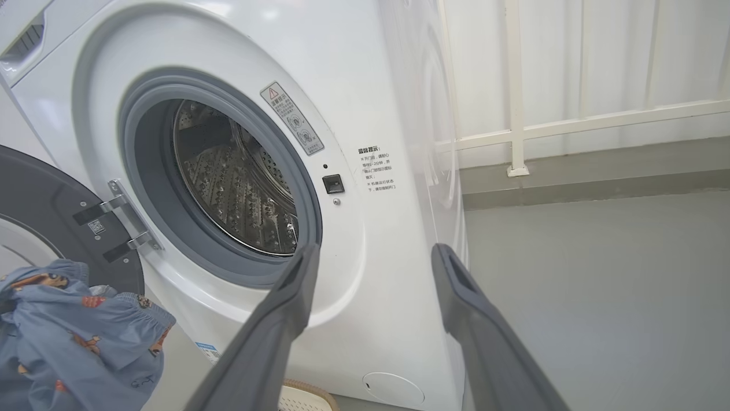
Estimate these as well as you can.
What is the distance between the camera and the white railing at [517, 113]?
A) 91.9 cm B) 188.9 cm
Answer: A)
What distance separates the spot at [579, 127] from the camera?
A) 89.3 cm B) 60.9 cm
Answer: A)
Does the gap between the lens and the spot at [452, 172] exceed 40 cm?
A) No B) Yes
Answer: B)
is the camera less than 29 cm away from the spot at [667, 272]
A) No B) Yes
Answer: A)
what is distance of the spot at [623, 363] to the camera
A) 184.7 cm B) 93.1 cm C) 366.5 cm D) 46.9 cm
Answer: D)
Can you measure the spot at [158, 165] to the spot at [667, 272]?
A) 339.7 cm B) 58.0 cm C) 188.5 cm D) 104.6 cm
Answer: D)
